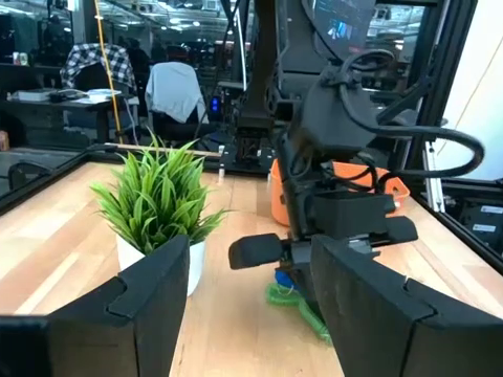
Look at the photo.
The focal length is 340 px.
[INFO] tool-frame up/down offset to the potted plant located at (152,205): Down by 0.055 meters
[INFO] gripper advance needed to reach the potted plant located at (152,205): 0.174 meters
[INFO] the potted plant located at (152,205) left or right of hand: Left
